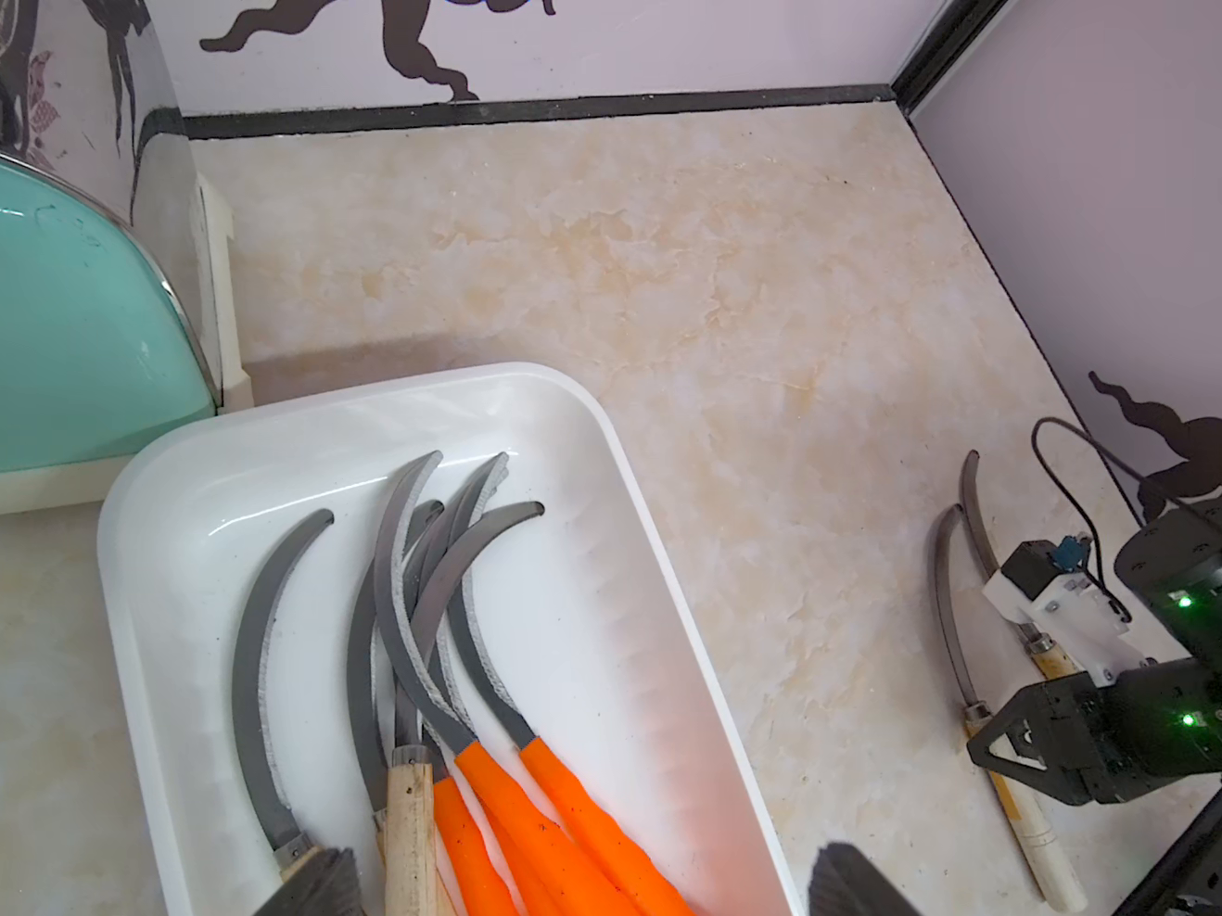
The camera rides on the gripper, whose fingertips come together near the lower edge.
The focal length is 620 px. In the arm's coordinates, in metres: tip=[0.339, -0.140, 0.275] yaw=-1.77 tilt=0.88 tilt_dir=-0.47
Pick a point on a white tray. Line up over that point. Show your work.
White tray: at (599, 655)
Going straight down, the gripper lands at: (433, 820)
Offset right in the picture ≈ 0.098 m
Offset up in the picture ≈ 0.084 m
Picture right, in the arm's axes = (cos(yaw), sin(yaw)) = (cos(-1.77), sin(-1.77)) = (-0.198, -0.980)
Picture up, in the arm's axes = (-sin(yaw), cos(yaw)) = (0.980, -0.198)
Move = offset right × picture right + offset up × picture up = 0.098 × (-0.198, -0.980) + 0.084 × (0.980, -0.198) = (0.063, -0.113) m
Goal = tip + move = (0.339, -0.140) + (0.063, -0.113) = (0.402, -0.253) m
Length of the move = √(0.063² + (-0.113)²) = 0.129 m
Lined up before moving (within 0.02 m)? 0.129 ≥ 0.02, so no
